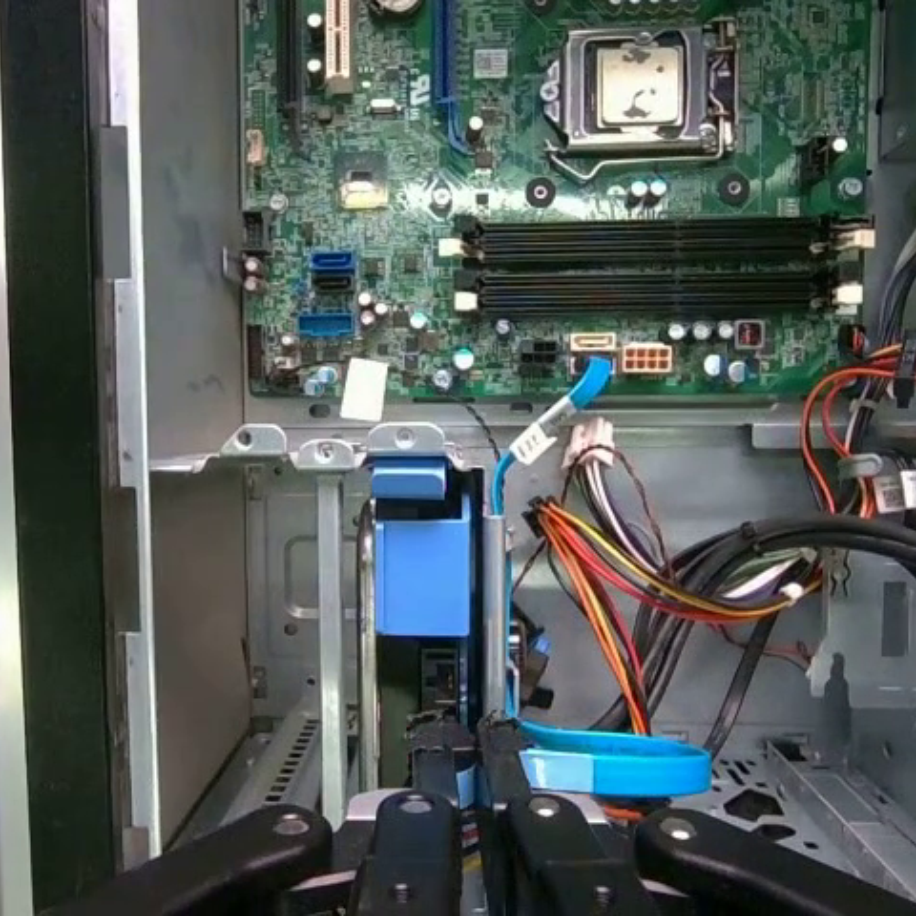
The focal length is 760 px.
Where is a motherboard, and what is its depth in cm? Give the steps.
Pixel: (502, 191)
Opposite edges: (245, 200), (865, 200)
Span in pixels = 865 − 245 = 620 px
Actual span ≈ 25.0 cm
Depth = focal length × actual span / span in pixels = 760 × 25.0 / 620 = 30.6 cm
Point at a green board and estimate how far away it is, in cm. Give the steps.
Pixel: (802, 48)
Opposite edges: (245, 200), (863, 200)
Span in pixels = 863 − 245 = 618 px
Actual span ≈ 24.9 cm
Depth = focal length × actual span / span in pixels = 760 × 24.9 / 618 = 30.6 cm
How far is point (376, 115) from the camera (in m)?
0.309
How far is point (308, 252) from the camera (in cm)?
31.4
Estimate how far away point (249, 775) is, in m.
0.270
